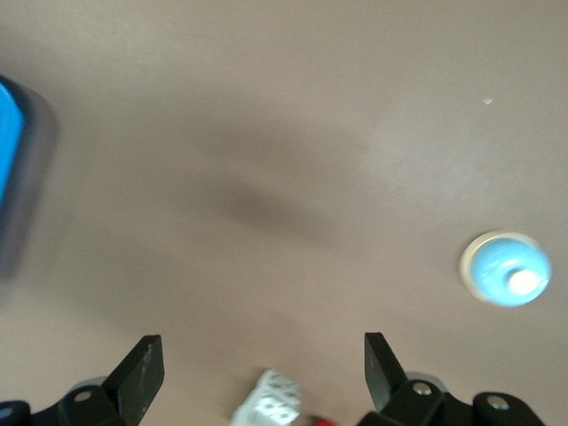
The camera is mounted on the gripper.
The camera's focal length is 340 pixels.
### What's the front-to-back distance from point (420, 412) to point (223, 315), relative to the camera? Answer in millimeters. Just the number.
262

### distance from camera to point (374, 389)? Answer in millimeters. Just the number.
133

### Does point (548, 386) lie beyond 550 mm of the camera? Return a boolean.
false

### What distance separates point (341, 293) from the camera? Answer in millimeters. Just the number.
335

